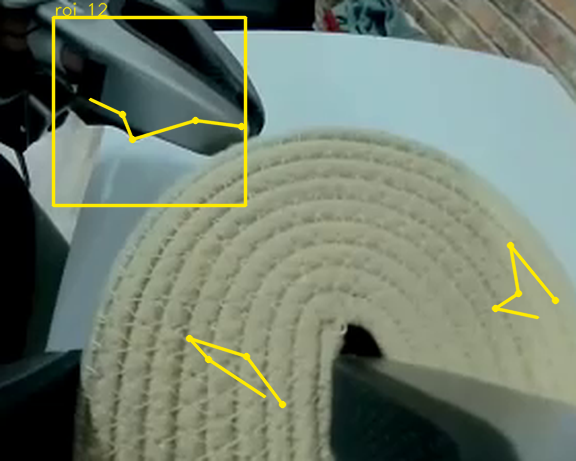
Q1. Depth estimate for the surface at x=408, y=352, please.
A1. 100 millimetres

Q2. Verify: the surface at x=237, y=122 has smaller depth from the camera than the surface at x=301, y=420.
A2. No

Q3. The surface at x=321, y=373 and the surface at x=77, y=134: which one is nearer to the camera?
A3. The surface at x=321, y=373

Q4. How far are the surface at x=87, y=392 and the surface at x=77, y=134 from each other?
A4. 1450 millimetres

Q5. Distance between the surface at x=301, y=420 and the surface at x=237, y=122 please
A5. 113 millimetres

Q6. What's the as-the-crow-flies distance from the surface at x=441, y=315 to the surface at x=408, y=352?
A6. 17 millimetres

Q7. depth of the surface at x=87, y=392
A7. 65 millimetres

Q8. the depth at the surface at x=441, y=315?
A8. 104 millimetres

